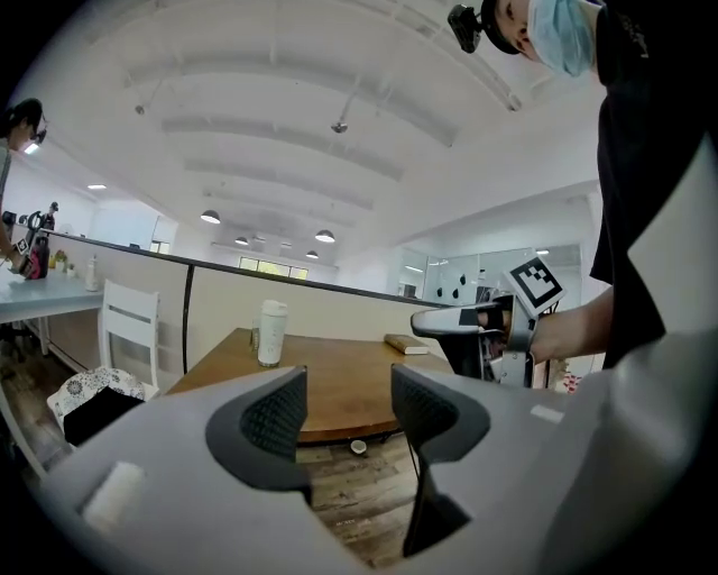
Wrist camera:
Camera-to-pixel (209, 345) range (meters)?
0.66 meters
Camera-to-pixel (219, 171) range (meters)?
3.07 meters
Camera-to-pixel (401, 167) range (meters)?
3.12 meters
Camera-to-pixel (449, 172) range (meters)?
2.23 meters
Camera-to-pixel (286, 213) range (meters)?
5.11 meters
